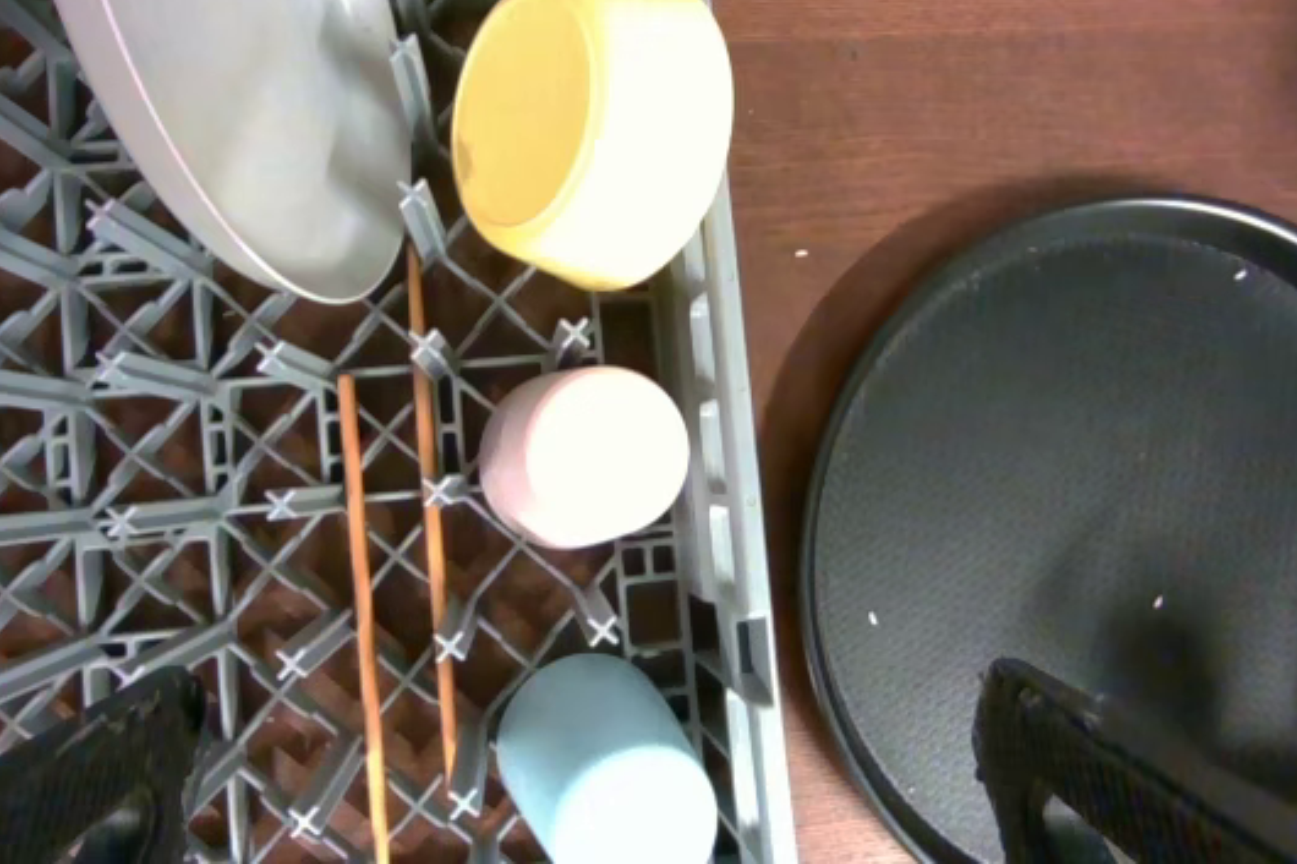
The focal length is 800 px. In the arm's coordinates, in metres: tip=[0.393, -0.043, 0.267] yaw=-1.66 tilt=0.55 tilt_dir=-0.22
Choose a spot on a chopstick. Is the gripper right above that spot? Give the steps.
Chopstick: pixel (346, 383)
Going straight down, the gripper lands at: (544, 549)
Offset right in the picture ≈ -0.087 m
Offset up in the picture ≈ 0.072 m
Picture right, in the arm's axes = (cos(yaw), sin(yaw)) = (cos(-1.66), sin(-1.66)) = (-0.089, -0.996)
Picture up, in the arm's axes = (-sin(yaw), cos(yaw)) = (0.996, -0.089)
Move = offset right × picture right + offset up × picture up = -0.087 × (-0.089, -0.996) + 0.072 × (0.996, -0.089) = (0.079, 0.080) m
New position = tip + move = (0.393, -0.043) + (0.079, 0.080) = (0.472, 0.037) m
Distance to move = √(0.079² + 0.080²) = 0.112 m
Lined up (within 0.02 m)? 0.112 ≥ 0.02, so no
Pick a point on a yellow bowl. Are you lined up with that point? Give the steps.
Yellow bowl: pixel (590, 108)
Going straight down, the gripper lands at: (544, 549)
Offset right in the picture ≈ 0.009 m
Offset up in the picture ≈ 0.146 m
Picture right, in the arm's axes = (cos(yaw), sin(yaw)) = (cos(-1.66), sin(-1.66)) = (-0.089, -0.996)
Picture up, in the arm's axes = (-sin(yaw), cos(yaw)) = (0.996, -0.089)
Move = offset right × picture right + offset up × picture up = 0.009 × (-0.089, -0.996) + 0.146 × (0.996, -0.089) = (0.145, -0.022) m
New position = tip + move = (0.393, -0.043) + (0.145, -0.022) = (0.538, -0.065) m
Distance to move = √(0.145² + (-0.022)²) = 0.147 m
Lined up (within 0.02 m)? 0.147 ≥ 0.02, so no
